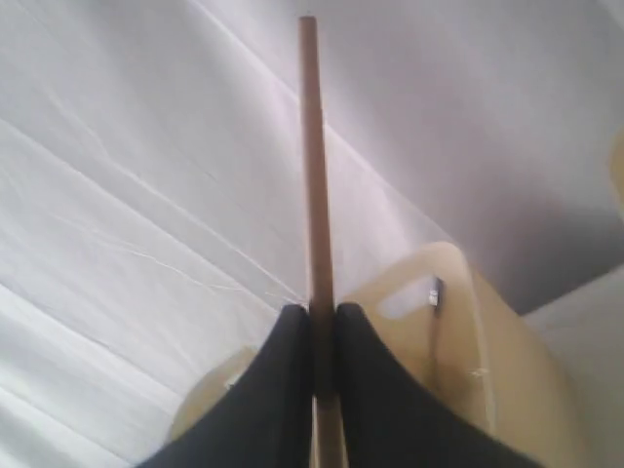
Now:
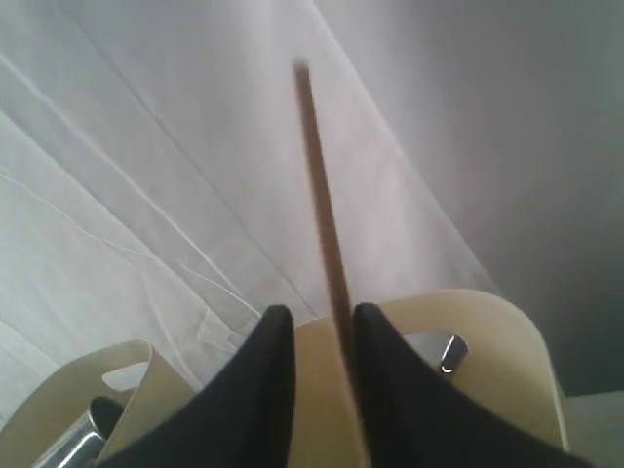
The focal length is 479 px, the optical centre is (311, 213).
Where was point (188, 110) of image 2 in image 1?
[253, 182]
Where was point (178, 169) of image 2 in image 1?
[251, 220]
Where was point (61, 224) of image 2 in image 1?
[176, 278]
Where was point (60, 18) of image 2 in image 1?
[172, 145]
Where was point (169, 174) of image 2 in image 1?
[245, 225]
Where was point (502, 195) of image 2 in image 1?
[452, 191]
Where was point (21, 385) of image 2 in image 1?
[148, 425]
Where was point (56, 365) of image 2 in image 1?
[175, 398]
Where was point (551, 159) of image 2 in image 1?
[472, 163]
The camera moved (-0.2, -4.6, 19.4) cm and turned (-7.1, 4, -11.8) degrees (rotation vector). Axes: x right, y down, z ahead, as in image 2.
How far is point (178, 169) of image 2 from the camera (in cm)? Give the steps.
In image 1: (251, 220)
Lens distortion: small
With the camera's turn undone = (251, 220) rotated by (7.1, -4, 11.8) degrees = (222, 144)
Parallax in x = 222 - 178 = 44 px
Pixels from centre = 222 - 311 = -89 px
Depth = (focal length * move right - pixels from centre * move ahead) / parallax = (479 * (-0.2) - (-89) * 19.4) / 44 = (-95.8 - (-1726.6)) / 44 = 1630.8 / 44 = 37.1 cm
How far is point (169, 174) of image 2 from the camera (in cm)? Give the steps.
In image 1: (245, 225)
Lens distortion: small
With the camera's turn undone = (245, 225) rotated by (7.1, -4, 11.8) degrees = (215, 148)
Parallax in x = 215 - 169 = 46 px
Pixels from centre = 215 - 311 = -96 px
Depth = (focal length * move right - pixels from centre * move ahead) / parallax = (479 * (-0.2) - (-96) * 19.4) / 46 = (-95.8 - (-1862.4)) / 46 = 1766.6 / 46 = 38.4 cm
